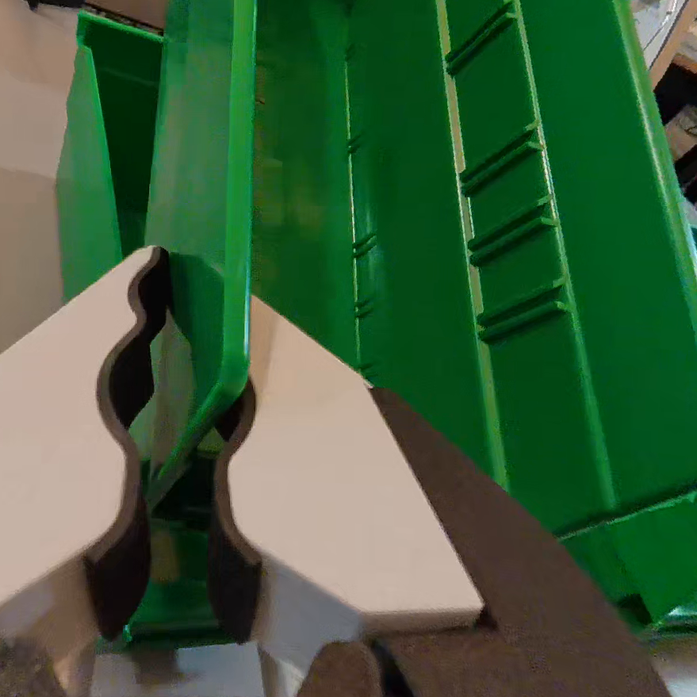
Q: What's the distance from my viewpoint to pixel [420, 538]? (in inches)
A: From the viewpoint of this photo, pixel [420, 538] is 3.0 inches away.
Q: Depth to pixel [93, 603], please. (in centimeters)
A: The range from the camera to pixel [93, 603] is 6.6 centimeters.
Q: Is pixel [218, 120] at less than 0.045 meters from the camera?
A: no
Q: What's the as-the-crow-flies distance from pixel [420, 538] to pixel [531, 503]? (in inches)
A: distance from pixel [420, 538] to pixel [531, 503] is roughly 3.8 inches
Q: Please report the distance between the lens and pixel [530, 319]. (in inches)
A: Pixel [530, 319] is at a depth of 6.9 inches.
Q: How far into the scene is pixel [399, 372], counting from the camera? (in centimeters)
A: Pixel [399, 372] sits 20.7 centimeters from the camera.
